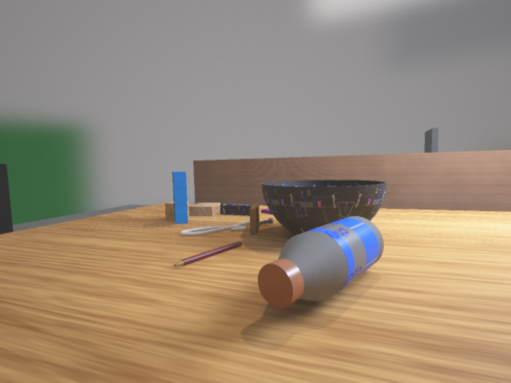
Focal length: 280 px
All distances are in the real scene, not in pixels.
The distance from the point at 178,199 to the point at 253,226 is 0.182 m.
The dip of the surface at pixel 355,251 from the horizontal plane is 69 degrees.
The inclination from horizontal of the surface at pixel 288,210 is 65 degrees.
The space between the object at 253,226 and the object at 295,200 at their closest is 0.017 m.
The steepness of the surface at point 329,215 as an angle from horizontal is 61 degrees.
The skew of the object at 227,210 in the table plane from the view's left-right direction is 22 degrees.
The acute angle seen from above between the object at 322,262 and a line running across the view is 49 degrees.
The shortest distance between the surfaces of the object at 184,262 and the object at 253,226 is 0.060 m.
